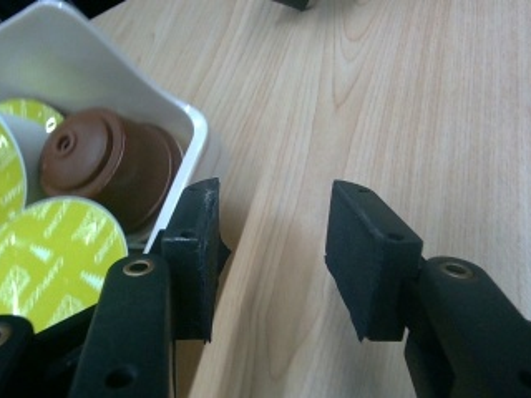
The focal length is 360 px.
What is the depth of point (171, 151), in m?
0.143
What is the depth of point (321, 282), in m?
0.142
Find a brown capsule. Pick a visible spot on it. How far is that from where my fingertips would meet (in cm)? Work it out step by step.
Where the fingertips would meet: at (273, 223), depth ≈ 11.4 cm
Brown capsule: at (108, 163), depth ≈ 12.2 cm
Ahead = object depth - fingertip depth = 12.2 - 11.4 = 0.8 cm
Right of the fingertips ≈ -5.5 cm
Down from the fingertips ≈ -2.0 cm
Straight-line distance = √(ahead² + right² + down²) = √(0.8² + (-5.5)² + (-2.0)²) = 5.9 cm
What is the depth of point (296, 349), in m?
0.135
